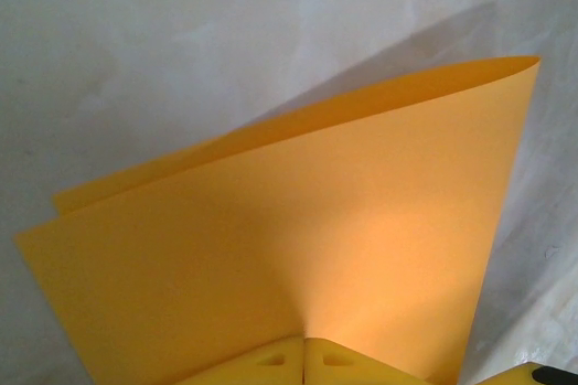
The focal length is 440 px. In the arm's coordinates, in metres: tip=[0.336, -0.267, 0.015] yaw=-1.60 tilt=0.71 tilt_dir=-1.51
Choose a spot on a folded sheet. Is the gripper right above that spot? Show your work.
Folded sheet: pixel (296, 232)
Spot straight below the gripper: (299, 357)
Gap right in the picture ≈ -0.003 m
Gap up in the picture ≈ 0.033 m
Picture right, in the arm's axes = (cos(yaw), sin(yaw)) = (cos(-1.60), sin(-1.60)) = (-0.029, -1.000)
Picture up, in the arm's axes = (-sin(yaw), cos(yaw)) = (1.000, -0.029)
Move = gap right × picture right + gap up × picture up = -0.003 × (-0.029, -1.000) + 0.033 × (1.000, -0.029) = (0.033, 0.002) m
Target = tip + move = (0.336, -0.267) + (0.033, 0.002) = (0.369, -0.265) m
Distance to move = √(0.033² + 0.002²) = 0.033 m
Lined up (within 0.02 m)? 0.033 ≥ 0.02, so no
